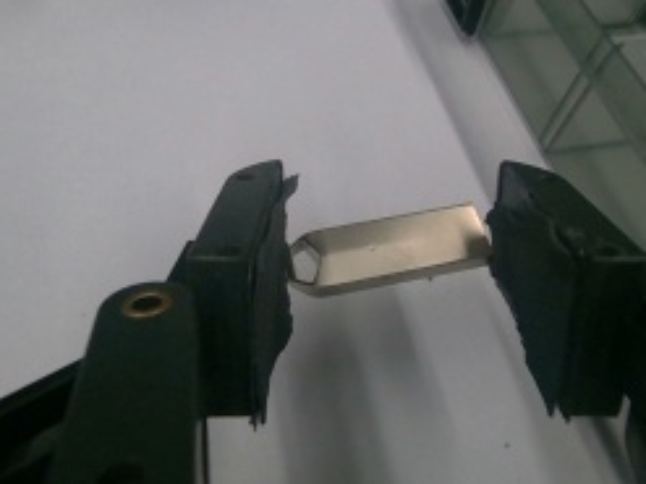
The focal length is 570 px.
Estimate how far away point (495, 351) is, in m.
0.126
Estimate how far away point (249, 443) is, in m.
0.109
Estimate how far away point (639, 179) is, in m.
0.122
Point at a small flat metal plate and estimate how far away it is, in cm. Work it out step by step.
Position in the image: (383, 244)
Endpoints: (382, 217), (395, 284)
Apparent size = √((395 − 382)² + (284 − 217)²) = 68 px
True size ≈ 1.1 cm
Distance from the camera = focal length × true size / apparent size = 570 × 1.1 / 68 = 9.2 cm
